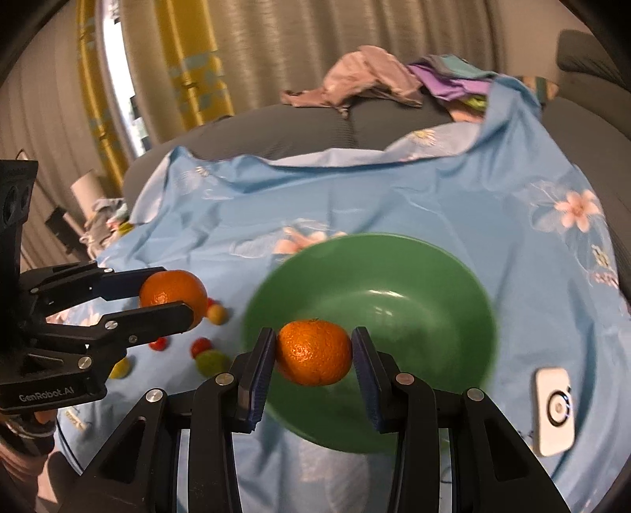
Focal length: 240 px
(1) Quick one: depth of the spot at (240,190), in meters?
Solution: It's roughly 0.587 meters from the lens.
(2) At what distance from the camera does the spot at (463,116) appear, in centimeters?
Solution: Maybe 44.7 centimeters.
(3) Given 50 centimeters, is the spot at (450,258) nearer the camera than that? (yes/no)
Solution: Yes
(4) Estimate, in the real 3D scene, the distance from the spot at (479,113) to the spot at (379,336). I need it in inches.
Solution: Roughly 24.1 inches.
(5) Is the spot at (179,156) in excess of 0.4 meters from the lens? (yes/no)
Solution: Yes
